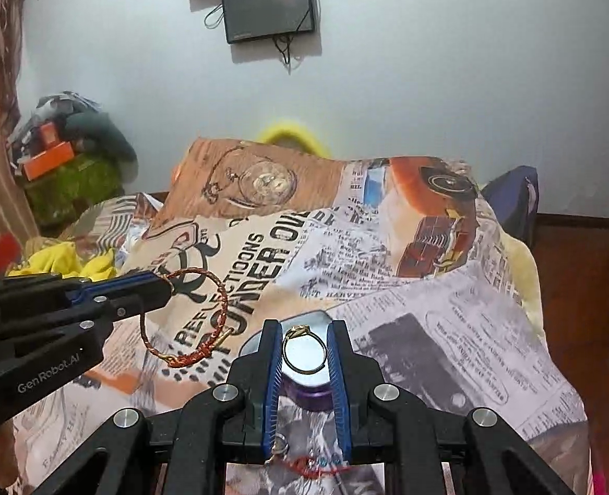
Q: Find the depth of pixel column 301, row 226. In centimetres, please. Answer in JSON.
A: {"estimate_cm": 48.9}
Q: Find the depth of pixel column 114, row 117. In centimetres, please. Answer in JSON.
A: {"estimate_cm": 149.6}
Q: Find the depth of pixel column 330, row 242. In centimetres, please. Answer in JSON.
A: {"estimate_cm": 45.7}
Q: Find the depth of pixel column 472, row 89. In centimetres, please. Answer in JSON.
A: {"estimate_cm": 120.2}
